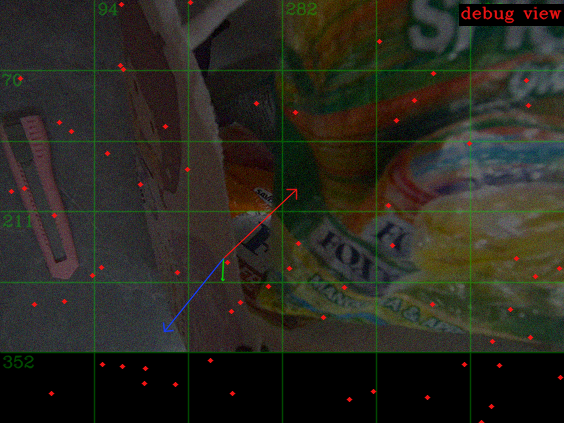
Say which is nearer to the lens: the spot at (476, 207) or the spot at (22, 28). the spot at (476, 207)
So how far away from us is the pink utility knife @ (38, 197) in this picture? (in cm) around 26.5 centimeters
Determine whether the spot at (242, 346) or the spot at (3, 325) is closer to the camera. the spot at (242, 346)
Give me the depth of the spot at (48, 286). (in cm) around 27.1 centimeters
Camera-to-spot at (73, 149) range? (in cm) around 28.6 centimeters
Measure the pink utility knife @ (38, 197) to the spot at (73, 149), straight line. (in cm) around 5.1 centimeters
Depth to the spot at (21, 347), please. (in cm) around 25.9 centimeters
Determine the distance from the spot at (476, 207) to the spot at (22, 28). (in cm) around 37.7 centimeters
